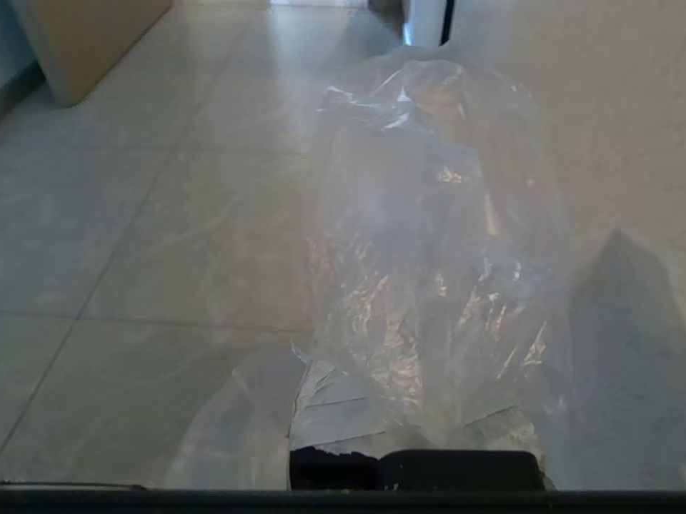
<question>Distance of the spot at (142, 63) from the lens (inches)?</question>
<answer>69 in</answer>
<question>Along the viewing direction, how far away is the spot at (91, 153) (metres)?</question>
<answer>1.32 m</answer>
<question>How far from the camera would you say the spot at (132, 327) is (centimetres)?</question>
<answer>90 cm</answer>
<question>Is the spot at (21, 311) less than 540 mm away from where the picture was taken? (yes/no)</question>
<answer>No</answer>
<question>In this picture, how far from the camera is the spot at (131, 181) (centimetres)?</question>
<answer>123 cm</answer>
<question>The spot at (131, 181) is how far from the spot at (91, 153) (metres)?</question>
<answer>0.20 m</answer>
